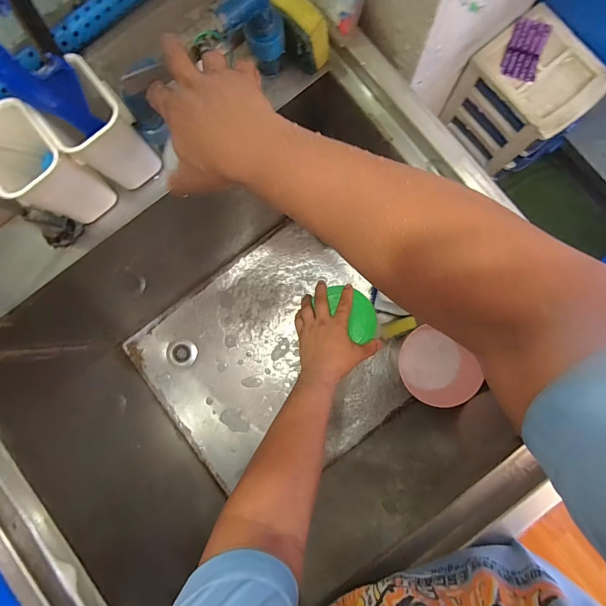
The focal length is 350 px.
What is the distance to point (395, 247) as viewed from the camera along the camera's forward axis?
0.203 meters

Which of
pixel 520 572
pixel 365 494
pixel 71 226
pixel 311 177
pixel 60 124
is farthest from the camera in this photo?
pixel 365 494

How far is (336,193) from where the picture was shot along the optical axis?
21.9 centimetres

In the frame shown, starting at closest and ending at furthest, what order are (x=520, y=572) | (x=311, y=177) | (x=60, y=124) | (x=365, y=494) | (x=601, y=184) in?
1. (x=311, y=177)
2. (x=520, y=572)
3. (x=60, y=124)
4. (x=601, y=184)
5. (x=365, y=494)

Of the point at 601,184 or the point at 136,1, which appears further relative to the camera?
the point at 601,184

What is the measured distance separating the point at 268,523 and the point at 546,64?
71.7 centimetres

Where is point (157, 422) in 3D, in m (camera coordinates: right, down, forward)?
(-0.345, 0.284, 0.828)

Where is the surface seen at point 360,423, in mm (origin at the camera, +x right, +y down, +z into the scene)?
(134, 284, 808)

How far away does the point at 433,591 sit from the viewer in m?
0.304

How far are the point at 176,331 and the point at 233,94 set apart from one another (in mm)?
690

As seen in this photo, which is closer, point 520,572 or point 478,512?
point 520,572

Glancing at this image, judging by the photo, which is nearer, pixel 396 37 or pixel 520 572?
pixel 520 572

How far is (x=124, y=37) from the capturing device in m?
0.412

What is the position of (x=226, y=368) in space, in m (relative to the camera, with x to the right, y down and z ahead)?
(-0.182, 0.157, 0.831)

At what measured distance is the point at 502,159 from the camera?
60.0 centimetres

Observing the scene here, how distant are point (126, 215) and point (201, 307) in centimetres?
40.7

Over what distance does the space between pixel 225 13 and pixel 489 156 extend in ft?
1.623

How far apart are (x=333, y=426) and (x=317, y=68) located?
0.698 metres

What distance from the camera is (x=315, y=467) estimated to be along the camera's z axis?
39.1 cm

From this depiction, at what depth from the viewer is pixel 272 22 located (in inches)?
15.32

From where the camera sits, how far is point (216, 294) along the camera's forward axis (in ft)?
2.795

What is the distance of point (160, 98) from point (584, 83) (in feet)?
1.949

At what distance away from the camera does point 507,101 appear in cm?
51.3
